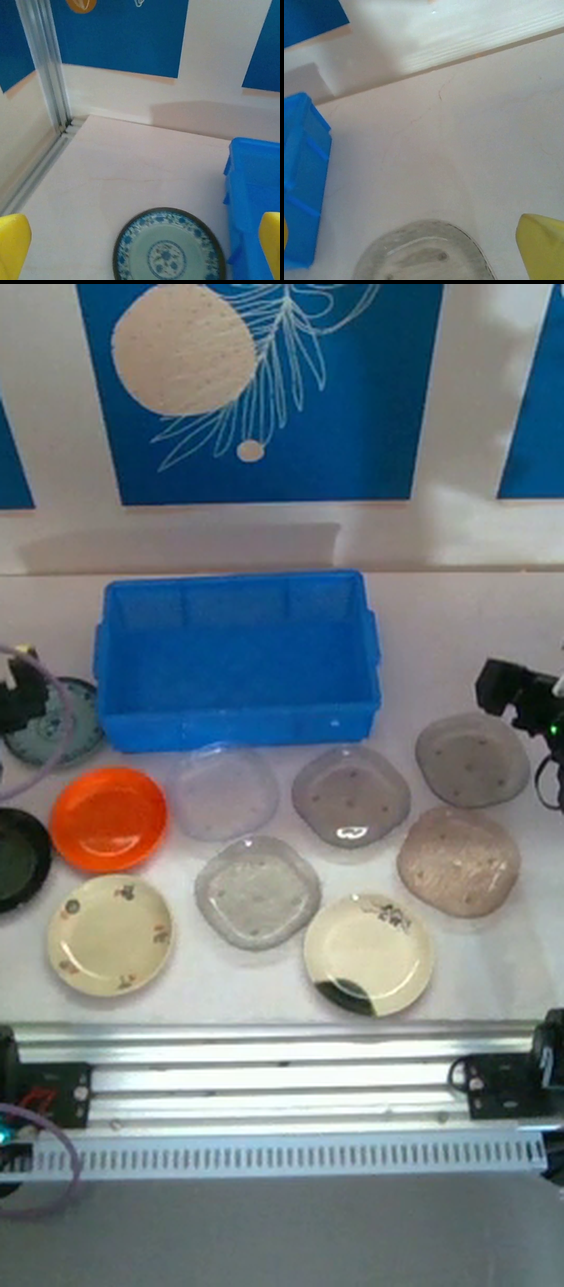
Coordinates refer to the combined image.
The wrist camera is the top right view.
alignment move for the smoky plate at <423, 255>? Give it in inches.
right: 1.0 inches and down: 6.0 inches
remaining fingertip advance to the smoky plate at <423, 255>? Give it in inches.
4.0 inches
